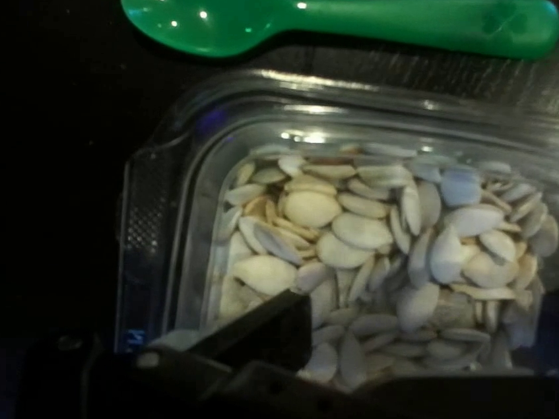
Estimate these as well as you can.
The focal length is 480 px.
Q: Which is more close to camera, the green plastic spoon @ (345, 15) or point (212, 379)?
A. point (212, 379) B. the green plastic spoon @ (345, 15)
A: A
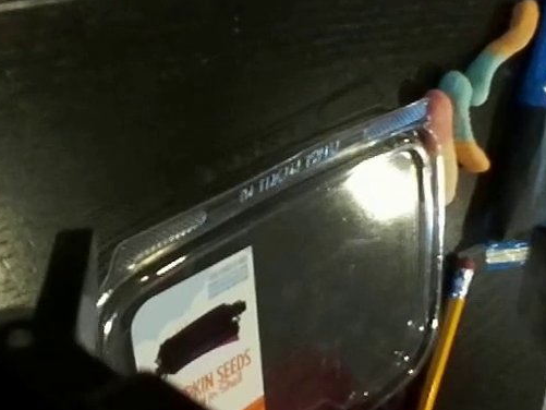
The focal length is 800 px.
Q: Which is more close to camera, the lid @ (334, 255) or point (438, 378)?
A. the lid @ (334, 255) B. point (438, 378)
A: A
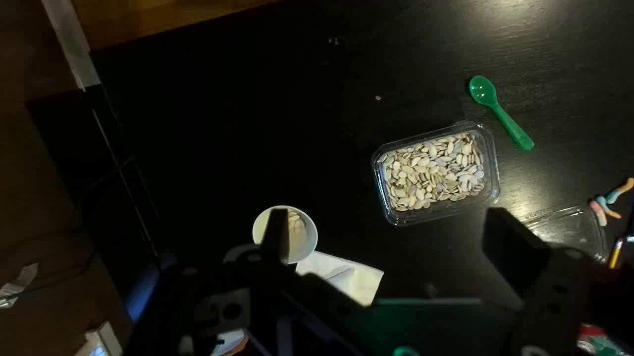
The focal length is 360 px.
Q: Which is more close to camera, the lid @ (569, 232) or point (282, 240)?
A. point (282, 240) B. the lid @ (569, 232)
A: A
